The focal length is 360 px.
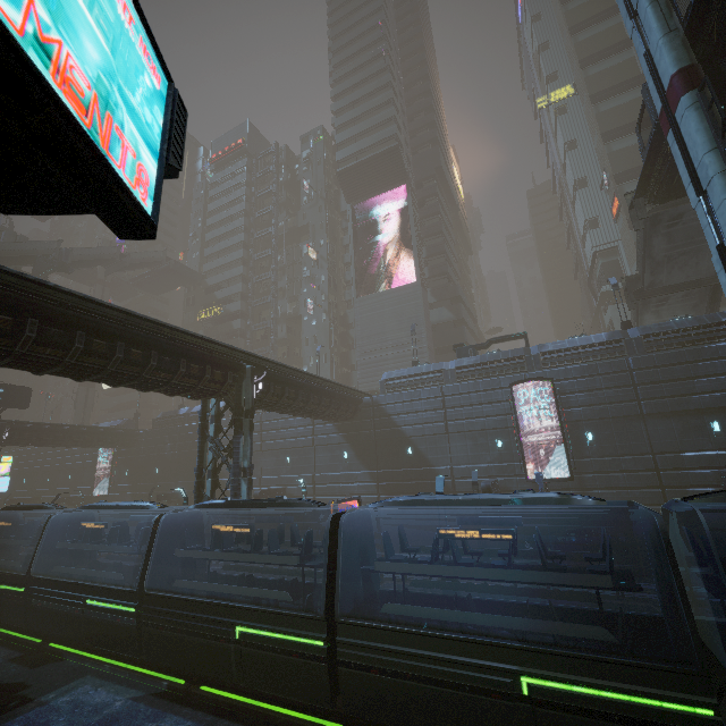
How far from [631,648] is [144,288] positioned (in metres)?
72.9

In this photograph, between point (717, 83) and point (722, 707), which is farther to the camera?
point (717, 83)

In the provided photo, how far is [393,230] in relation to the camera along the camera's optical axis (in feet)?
211

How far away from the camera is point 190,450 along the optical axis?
38.9m

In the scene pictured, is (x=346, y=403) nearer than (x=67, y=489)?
Yes

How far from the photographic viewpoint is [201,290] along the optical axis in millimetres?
63812

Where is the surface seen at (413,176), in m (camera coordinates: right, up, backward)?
(7.06, 26.10, -50.78)

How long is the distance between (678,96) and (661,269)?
15.6 metres

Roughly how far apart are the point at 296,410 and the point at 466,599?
1653 cm

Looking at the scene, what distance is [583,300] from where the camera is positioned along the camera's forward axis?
5694 centimetres

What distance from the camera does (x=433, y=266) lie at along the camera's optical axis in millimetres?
46500

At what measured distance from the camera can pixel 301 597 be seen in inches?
510

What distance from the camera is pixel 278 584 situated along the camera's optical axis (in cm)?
1307

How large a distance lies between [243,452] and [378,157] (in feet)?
141

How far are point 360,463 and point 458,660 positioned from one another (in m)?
21.6

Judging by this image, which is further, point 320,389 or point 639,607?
point 320,389

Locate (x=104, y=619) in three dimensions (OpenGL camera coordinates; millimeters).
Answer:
(-10070, -10026, -14164)

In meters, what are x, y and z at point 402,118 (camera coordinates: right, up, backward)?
(5.52, 34.47, -51.19)

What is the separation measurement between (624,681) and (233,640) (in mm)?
10449

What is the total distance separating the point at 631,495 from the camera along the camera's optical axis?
21375 millimetres

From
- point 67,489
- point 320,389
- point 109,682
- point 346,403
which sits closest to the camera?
point 109,682

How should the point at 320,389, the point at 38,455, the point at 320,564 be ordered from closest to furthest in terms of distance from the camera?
the point at 320,564, the point at 320,389, the point at 38,455

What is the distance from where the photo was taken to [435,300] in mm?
45375
